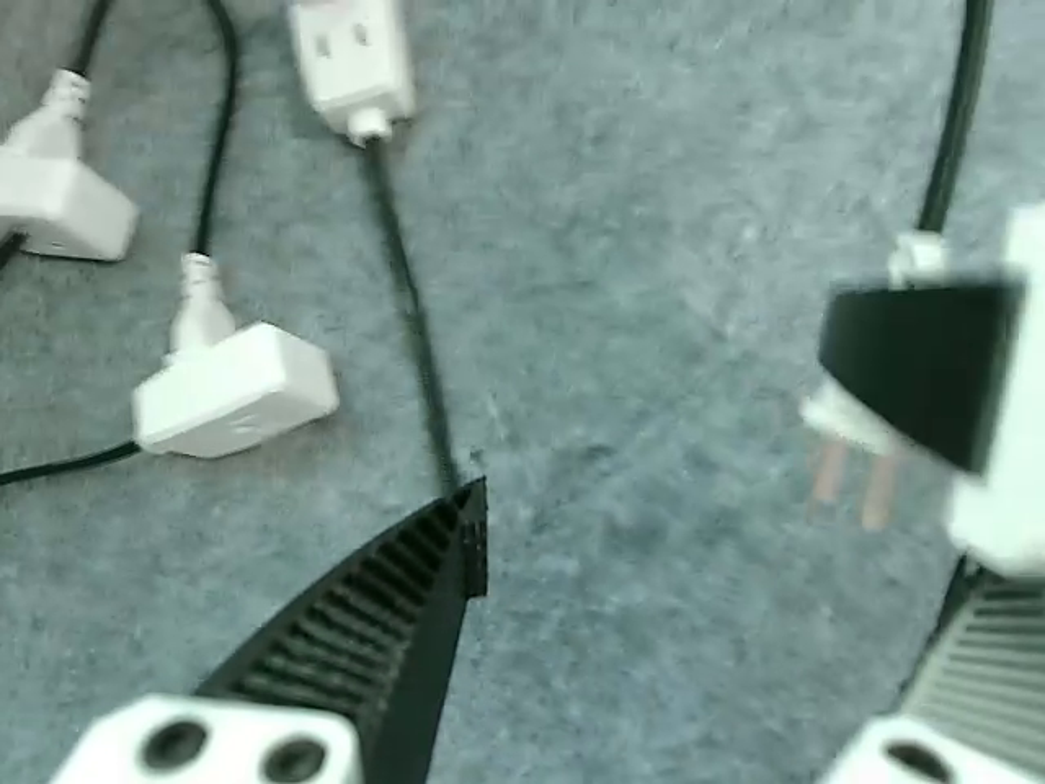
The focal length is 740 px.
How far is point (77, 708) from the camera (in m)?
0.212
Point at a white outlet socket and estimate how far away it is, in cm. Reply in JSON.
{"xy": [351, 56], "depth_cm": 19.8}
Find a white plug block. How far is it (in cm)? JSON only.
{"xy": [237, 387], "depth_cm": 18.4}
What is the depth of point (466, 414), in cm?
19.6
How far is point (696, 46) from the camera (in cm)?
19.4
